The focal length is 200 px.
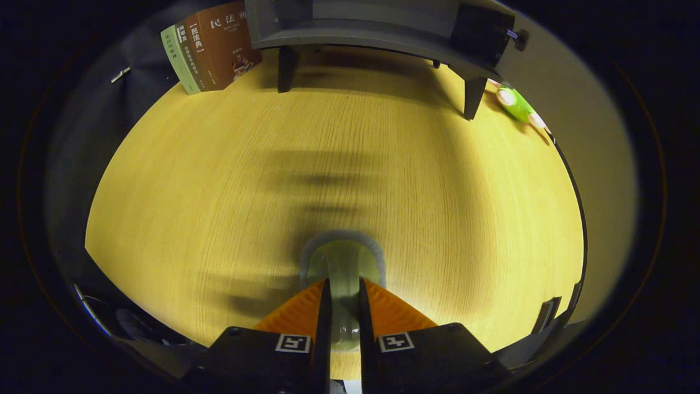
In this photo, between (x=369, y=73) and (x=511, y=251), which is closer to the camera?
(x=511, y=251)

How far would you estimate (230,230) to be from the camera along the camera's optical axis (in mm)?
171

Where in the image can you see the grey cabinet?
(370, 31)

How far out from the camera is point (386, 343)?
0.205 ft

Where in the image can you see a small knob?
(520, 38)

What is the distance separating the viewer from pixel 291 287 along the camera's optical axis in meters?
0.155

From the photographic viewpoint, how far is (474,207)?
0.645ft

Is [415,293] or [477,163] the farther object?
[477,163]

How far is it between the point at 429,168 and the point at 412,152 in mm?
28

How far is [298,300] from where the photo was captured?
106 mm

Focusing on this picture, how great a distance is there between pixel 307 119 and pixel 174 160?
0.198m

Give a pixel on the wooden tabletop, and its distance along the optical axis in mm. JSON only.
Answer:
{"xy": [191, 204], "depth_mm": 176}

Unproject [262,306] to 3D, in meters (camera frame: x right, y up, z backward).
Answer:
(-0.077, -0.112, -0.145)

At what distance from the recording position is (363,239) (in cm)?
15.7

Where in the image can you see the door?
(481,35)

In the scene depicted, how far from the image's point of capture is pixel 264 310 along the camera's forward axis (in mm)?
143

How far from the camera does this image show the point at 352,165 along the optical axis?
20.8 cm

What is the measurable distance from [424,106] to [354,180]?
0.608ft

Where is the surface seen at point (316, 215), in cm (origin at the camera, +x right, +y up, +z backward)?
(-3.1, -1.9, -18.5)

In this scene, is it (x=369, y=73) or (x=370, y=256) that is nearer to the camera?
(x=370, y=256)

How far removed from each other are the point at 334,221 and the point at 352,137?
11.3cm
